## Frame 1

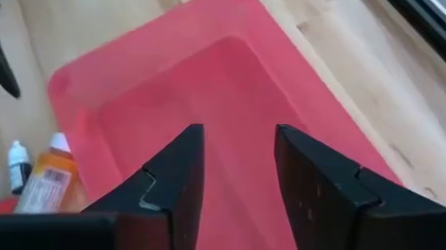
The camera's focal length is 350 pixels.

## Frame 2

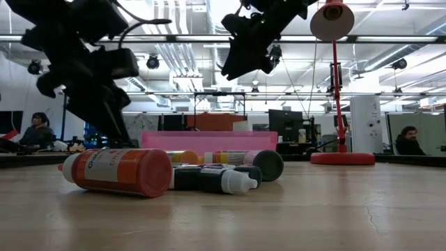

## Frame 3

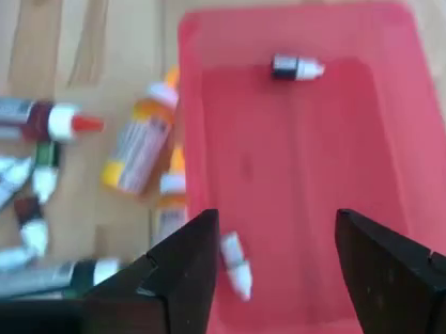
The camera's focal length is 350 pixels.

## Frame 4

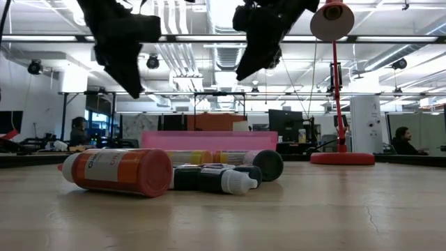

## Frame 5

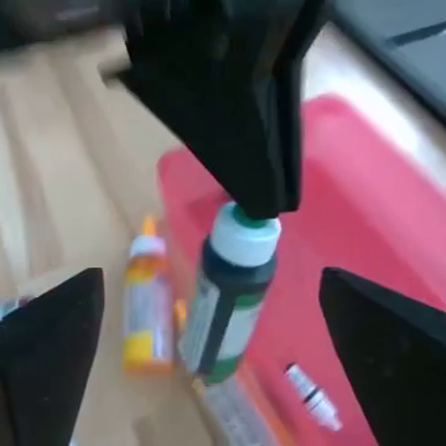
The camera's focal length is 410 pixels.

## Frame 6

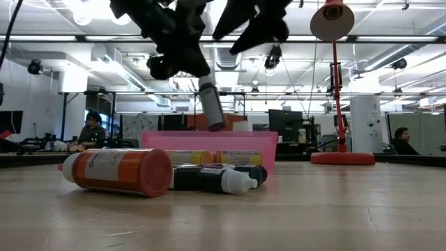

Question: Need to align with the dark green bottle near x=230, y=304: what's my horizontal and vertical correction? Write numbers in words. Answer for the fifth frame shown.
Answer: right by one centimetre, then down by five centimetres

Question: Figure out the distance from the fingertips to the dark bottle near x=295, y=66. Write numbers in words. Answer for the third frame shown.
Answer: twenty-three centimetres

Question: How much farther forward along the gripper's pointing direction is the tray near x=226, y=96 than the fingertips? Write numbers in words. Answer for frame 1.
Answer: twenty-one centimetres

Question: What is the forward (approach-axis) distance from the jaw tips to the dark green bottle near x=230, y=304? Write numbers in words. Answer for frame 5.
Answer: seven centimetres

